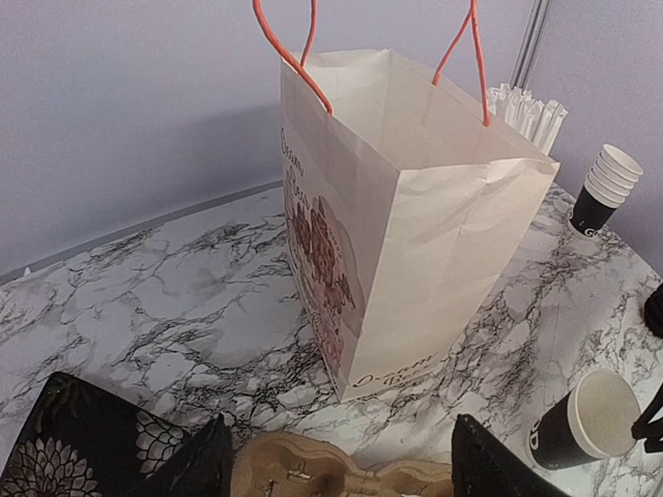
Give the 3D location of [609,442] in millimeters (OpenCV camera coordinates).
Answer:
(244, 168, 217)

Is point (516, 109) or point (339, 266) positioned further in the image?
point (516, 109)

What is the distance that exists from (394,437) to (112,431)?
11.24 inches

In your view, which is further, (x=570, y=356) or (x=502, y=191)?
(x=570, y=356)

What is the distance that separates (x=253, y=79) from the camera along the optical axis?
1.492 feet

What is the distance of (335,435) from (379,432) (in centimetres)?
4.5

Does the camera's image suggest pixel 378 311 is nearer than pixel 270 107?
Yes

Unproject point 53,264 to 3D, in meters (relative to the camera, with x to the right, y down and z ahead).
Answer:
(-0.438, 0.014, 0.415)

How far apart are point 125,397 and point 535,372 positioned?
0.48 metres

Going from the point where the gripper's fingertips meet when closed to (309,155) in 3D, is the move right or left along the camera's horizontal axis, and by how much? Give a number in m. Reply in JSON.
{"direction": "left", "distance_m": 0.021}

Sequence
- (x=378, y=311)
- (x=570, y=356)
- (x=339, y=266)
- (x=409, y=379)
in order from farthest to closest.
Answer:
(x=570, y=356)
(x=409, y=379)
(x=339, y=266)
(x=378, y=311)

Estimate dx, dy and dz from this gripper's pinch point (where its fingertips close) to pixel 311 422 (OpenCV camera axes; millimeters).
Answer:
(-28, 113, 227)

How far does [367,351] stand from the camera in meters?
0.26

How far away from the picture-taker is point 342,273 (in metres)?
0.24

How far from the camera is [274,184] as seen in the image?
0.58m

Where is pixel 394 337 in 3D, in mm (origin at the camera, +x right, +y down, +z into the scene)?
(42, 60, 254)

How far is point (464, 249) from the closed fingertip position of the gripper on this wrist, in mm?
145

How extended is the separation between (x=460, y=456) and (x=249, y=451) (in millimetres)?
230

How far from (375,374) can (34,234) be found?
0.54 m

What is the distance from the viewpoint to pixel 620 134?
1.883 feet

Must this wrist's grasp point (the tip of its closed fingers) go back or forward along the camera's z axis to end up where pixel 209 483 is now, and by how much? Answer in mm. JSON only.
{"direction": "back", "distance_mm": 17}

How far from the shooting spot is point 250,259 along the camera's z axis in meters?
0.46

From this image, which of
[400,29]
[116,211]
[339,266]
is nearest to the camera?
[339,266]

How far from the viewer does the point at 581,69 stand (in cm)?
59.6

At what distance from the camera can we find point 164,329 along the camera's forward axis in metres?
0.37

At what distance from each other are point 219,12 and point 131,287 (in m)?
0.38

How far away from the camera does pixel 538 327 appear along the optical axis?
0.42m
